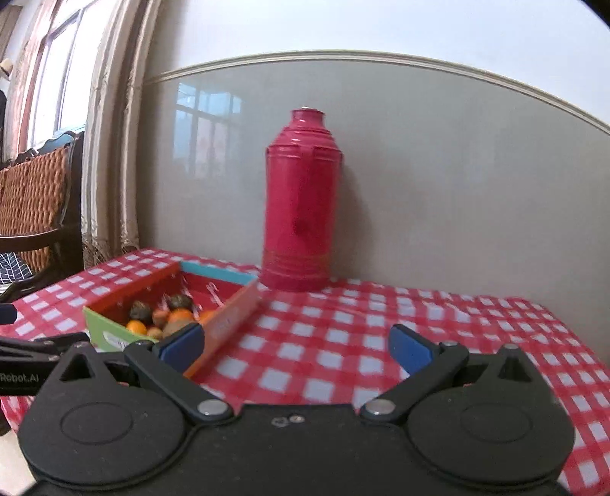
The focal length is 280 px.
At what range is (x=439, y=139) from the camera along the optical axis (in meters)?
0.560

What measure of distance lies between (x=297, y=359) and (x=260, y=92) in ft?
2.097

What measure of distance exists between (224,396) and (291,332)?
16.8 cm

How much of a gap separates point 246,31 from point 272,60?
0.517ft

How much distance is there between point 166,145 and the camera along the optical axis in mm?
752

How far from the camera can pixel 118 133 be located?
0.684 m

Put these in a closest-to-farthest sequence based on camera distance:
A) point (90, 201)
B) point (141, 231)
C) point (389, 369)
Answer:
point (389, 369), point (90, 201), point (141, 231)

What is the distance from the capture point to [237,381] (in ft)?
1.014

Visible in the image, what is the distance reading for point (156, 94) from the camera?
72.2 centimetres

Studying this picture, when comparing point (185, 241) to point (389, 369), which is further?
point (185, 241)

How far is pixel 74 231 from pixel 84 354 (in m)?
0.964

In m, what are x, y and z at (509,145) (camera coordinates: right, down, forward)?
(0.516, -0.275, 0.507)

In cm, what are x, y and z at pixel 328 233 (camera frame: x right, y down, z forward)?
(6.4, -5.1, 57.2)

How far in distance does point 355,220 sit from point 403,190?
0.136 meters

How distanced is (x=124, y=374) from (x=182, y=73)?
908mm

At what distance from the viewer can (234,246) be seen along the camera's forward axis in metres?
0.762

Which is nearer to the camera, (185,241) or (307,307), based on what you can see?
(307,307)

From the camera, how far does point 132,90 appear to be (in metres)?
0.639

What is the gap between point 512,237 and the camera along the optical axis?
557mm

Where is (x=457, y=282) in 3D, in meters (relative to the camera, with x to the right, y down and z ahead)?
(0.395, 0.058, 0.622)

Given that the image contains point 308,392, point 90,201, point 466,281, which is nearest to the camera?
point 308,392

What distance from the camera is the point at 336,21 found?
1.809 ft

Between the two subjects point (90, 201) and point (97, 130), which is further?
point (90, 201)
